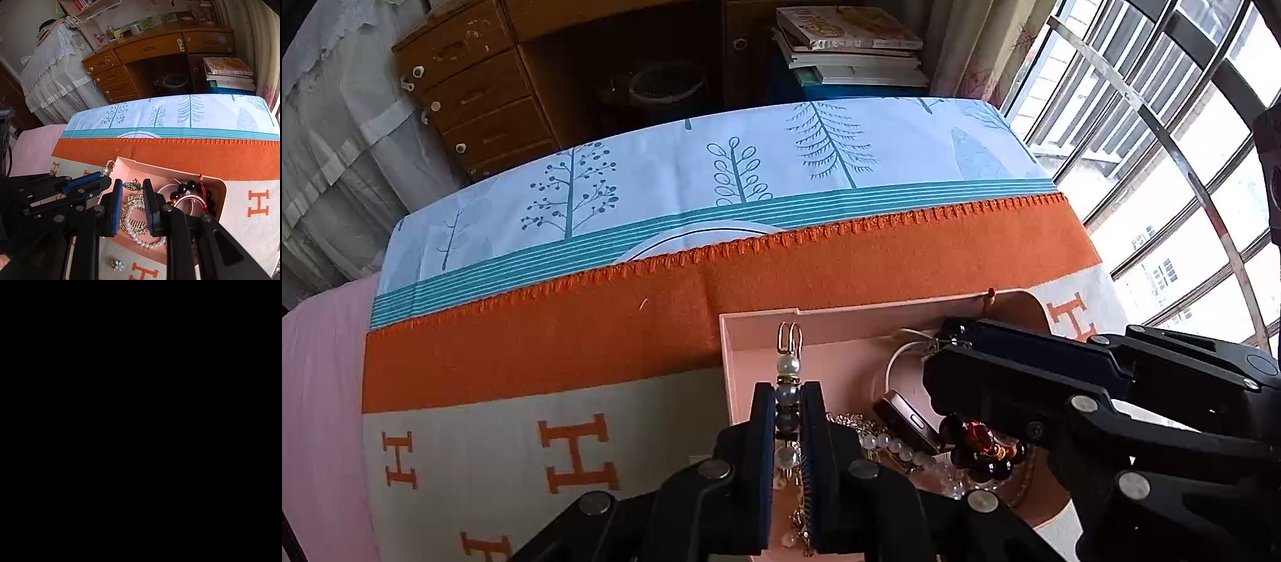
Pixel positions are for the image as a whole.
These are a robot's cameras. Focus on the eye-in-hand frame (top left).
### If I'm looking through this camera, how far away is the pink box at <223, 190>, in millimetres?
137 millimetres

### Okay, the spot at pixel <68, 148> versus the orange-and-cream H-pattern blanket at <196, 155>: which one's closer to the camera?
The orange-and-cream H-pattern blanket at <196, 155>

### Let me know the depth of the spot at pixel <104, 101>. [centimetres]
136.2 centimetres

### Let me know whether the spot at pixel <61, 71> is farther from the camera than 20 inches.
Yes

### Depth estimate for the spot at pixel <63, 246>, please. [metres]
0.041 metres

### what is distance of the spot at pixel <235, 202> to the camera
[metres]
0.148 metres

